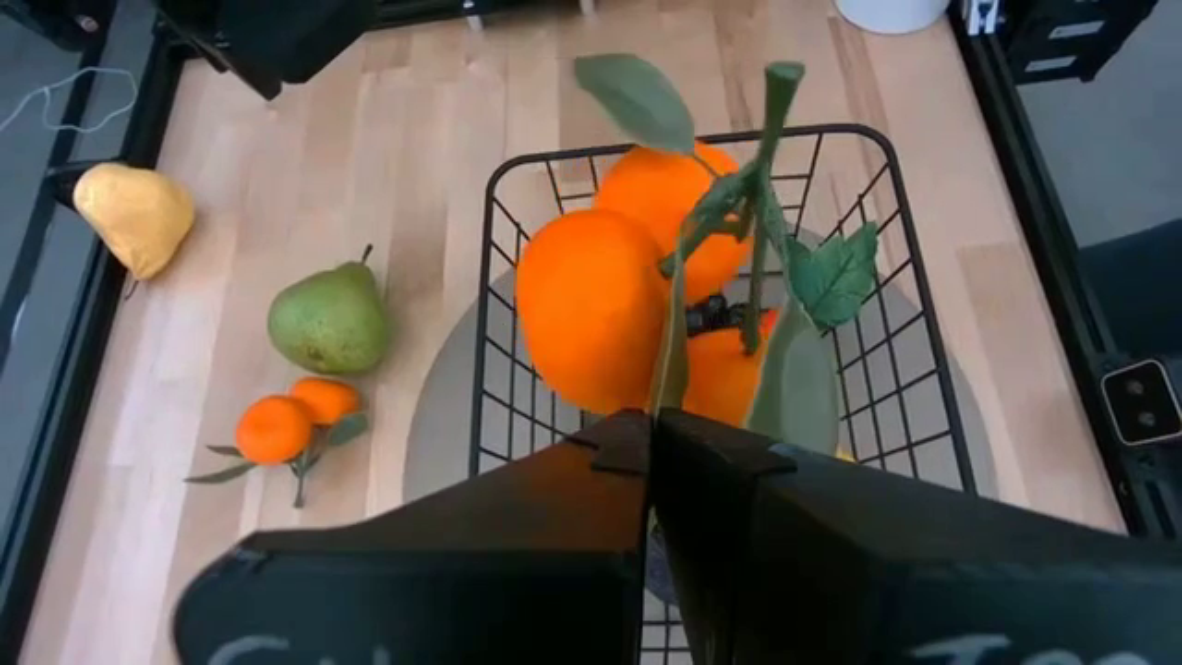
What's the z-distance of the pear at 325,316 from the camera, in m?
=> Its depth is about 0.392 m.
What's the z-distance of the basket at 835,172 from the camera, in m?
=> Its depth is about 0.458 m.
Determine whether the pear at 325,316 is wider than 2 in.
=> Yes.
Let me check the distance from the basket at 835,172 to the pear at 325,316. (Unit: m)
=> approx 0.385 m
